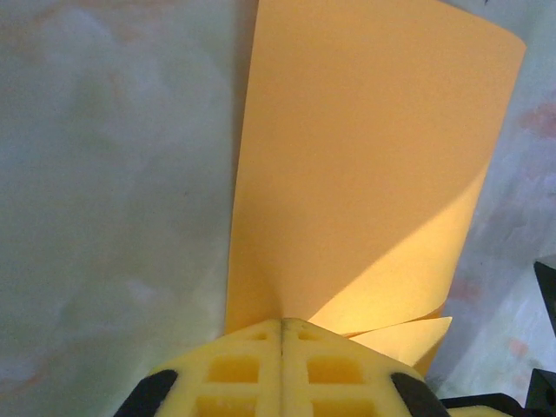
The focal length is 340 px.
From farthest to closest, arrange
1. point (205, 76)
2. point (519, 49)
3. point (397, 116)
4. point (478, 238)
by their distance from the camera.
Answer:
point (478, 238) > point (519, 49) > point (397, 116) > point (205, 76)

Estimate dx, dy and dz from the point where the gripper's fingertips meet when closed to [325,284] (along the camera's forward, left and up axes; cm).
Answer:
(0.6, -1.3, 0.7)

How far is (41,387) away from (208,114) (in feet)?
0.194

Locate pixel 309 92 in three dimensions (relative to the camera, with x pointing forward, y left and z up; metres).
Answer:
(0.082, -0.008, 0.028)

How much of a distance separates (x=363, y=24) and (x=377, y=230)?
0.195 feet

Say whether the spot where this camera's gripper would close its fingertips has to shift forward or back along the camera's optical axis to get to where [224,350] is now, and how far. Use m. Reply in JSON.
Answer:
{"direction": "back", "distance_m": 0.023}

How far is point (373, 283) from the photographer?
0.115 m

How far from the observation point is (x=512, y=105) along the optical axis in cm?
15.2

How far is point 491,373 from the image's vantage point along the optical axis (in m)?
0.223

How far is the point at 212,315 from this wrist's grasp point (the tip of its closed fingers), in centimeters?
2.3

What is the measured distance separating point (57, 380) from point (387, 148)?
98 mm

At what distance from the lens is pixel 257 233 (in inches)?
3.23

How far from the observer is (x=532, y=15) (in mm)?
143

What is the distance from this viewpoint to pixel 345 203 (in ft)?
0.321

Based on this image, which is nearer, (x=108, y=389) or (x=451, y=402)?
(x=108, y=389)

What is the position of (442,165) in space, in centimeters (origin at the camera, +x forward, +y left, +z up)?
(12.3, -6.0, 1.6)

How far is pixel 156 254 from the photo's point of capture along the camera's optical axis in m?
0.069

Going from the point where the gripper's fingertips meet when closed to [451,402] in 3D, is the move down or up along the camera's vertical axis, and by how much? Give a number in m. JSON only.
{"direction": "down", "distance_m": 0.054}

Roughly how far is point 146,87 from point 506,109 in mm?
149

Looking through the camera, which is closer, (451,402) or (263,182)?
(263,182)

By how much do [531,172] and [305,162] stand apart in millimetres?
164

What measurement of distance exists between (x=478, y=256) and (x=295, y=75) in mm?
140

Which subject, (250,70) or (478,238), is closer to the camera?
(250,70)

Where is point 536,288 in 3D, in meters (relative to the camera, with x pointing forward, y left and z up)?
(0.242, -0.185, -0.058)

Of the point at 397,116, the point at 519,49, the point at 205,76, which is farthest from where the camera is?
the point at 519,49

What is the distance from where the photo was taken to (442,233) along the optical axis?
0.135 meters

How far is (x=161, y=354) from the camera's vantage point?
74mm
